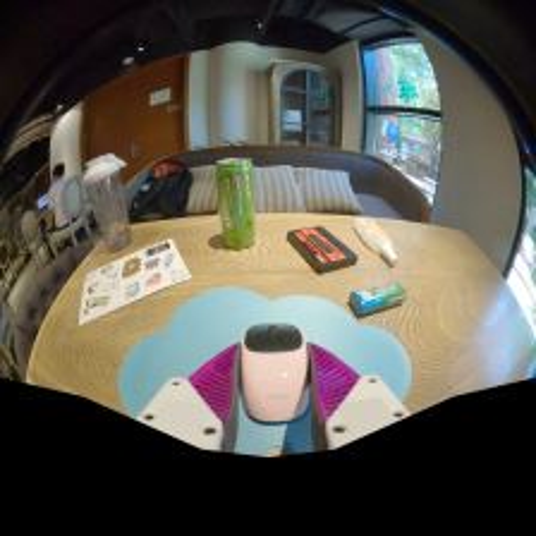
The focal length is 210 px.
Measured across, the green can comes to 5.2 cm.
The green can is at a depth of 27.8 cm.
